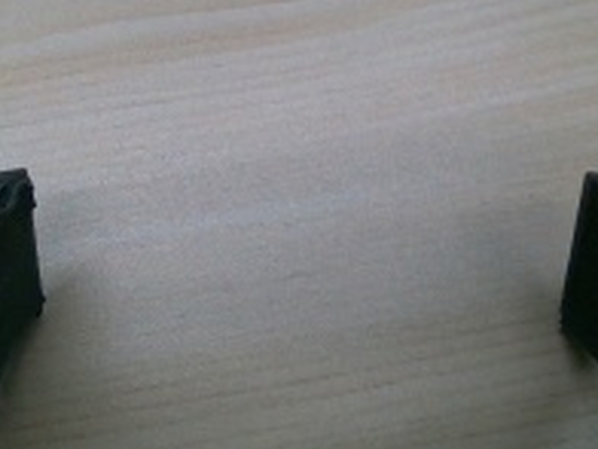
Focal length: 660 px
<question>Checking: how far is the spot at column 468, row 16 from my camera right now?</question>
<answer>About 13.0 cm.</answer>
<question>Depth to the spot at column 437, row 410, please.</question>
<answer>About 9.9 cm.</answer>
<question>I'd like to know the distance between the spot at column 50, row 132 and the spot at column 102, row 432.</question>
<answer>About 5.2 cm.</answer>
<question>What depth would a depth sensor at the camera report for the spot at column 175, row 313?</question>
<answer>About 10.2 cm.</answer>
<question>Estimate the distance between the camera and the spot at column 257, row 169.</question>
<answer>About 11.3 cm.</answer>
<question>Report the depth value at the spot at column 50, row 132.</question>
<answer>About 11.3 cm.</answer>
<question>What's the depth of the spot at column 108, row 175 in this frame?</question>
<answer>About 11.0 cm.</answer>
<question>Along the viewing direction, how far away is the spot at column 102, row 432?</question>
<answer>About 9.4 cm.</answer>
